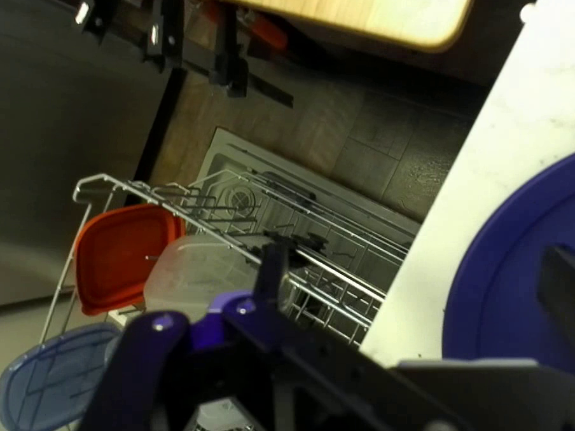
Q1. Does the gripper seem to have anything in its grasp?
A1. Nothing that I can see

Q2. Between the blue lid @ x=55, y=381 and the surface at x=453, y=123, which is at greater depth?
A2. the surface at x=453, y=123

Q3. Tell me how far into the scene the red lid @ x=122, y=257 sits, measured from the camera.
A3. 69.7 centimeters

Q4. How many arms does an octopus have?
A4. An octopus has eight arms.

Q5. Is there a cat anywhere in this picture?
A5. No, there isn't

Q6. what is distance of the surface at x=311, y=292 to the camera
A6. 48.1 centimeters

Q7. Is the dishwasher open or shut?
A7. Open

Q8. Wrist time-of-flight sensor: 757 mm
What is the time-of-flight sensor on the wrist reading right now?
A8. The wrist time-of-flight sensor reads 757 mm.

